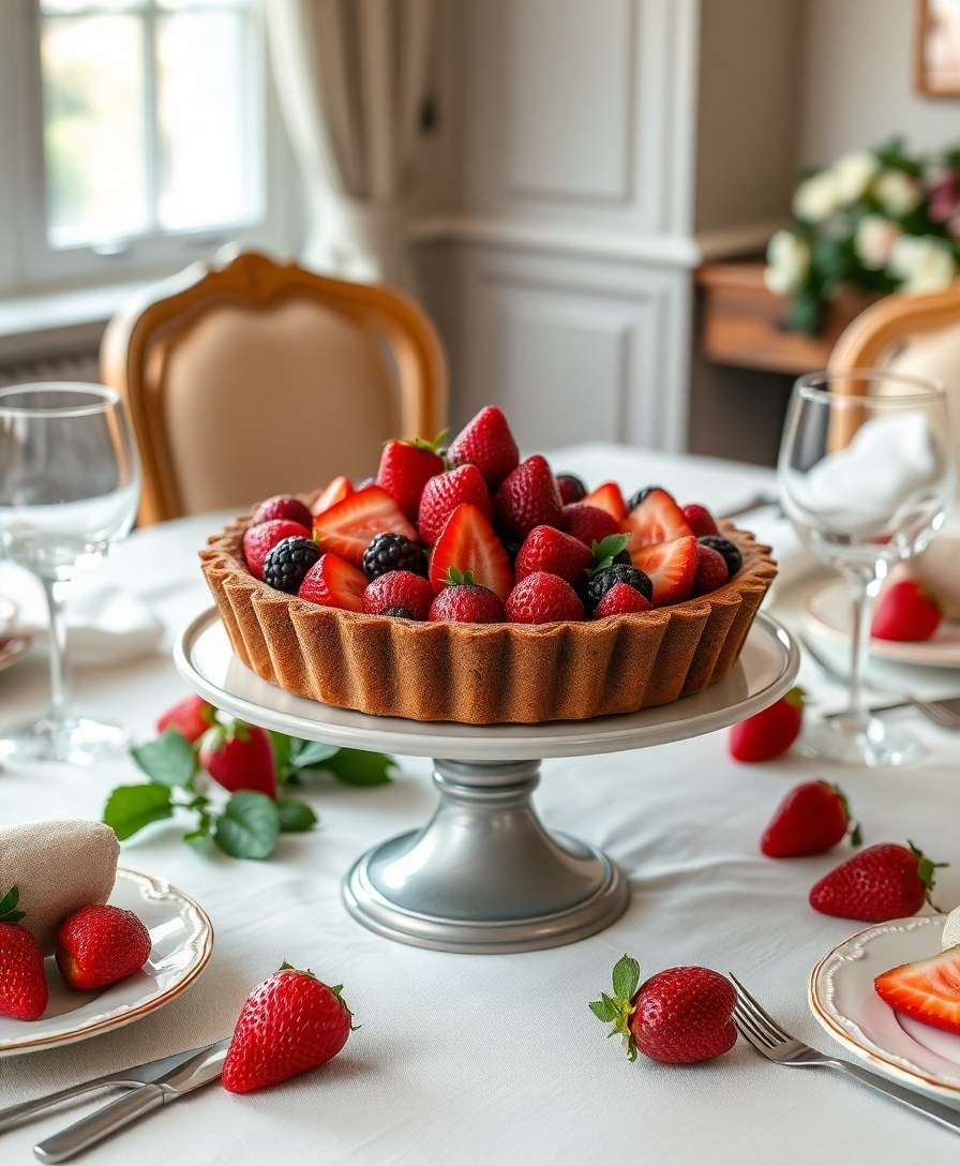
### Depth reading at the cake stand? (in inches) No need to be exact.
40 inches

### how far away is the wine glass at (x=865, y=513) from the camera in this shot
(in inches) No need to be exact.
47 inches

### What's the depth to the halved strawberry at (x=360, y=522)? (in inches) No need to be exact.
41 inches

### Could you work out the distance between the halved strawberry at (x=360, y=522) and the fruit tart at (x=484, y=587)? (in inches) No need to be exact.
3 inches

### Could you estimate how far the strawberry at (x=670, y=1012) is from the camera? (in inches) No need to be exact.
35 inches

